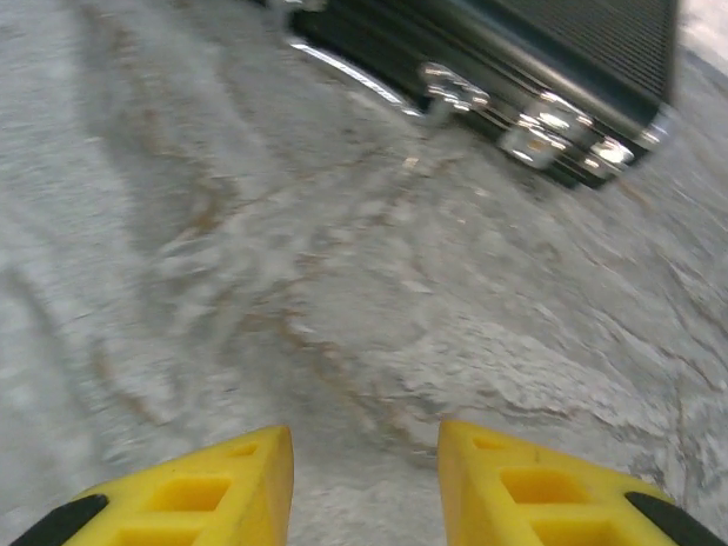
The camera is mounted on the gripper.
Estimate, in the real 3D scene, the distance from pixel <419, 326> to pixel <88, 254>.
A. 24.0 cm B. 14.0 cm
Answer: B. 14.0 cm
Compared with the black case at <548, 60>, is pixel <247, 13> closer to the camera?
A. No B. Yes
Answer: A. No
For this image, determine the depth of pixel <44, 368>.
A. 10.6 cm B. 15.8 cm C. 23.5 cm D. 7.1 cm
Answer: B. 15.8 cm
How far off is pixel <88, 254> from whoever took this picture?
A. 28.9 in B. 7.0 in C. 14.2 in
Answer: B. 7.0 in
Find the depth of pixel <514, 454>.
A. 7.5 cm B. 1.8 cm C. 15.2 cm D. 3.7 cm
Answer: A. 7.5 cm
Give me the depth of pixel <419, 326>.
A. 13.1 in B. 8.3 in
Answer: B. 8.3 in
